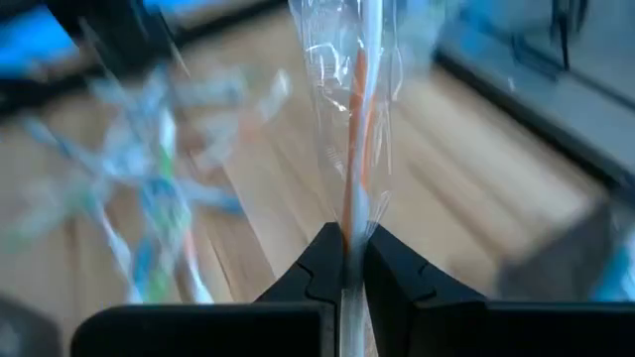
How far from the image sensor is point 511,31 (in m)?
1.866

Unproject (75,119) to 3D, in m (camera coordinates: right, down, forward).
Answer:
(-0.370, -0.087, 0.473)

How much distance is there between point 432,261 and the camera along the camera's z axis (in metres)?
0.292

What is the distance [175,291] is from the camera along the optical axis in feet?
0.991

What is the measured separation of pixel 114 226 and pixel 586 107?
187.0 centimetres

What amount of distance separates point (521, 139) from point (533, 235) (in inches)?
4.72

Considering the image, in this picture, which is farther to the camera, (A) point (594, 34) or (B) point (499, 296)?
(A) point (594, 34)

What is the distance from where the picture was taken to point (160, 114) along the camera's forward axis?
0.433 metres

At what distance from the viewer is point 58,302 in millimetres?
309

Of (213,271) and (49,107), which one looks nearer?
(213,271)

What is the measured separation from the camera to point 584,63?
1.635 meters

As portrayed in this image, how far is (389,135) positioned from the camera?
1.259ft

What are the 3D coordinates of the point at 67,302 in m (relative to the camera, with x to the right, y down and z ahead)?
(-0.249, 0.122, 0.307)

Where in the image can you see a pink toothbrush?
(359, 118)

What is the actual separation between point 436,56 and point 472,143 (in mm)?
154

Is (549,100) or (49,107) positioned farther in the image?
(549,100)

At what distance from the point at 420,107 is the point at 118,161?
376mm

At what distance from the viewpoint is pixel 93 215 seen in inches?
14.24
